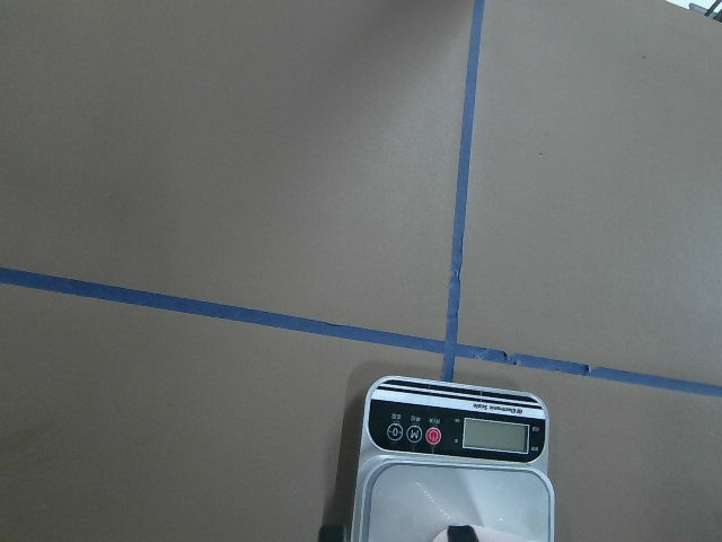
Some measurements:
the spot at pixel <266, 52> distance from lens:
41.7cm.
the spot at pixel <44, 173> distance from lens:
35.6cm.
the spot at pixel <270, 60> distance from lens:
41.6cm.
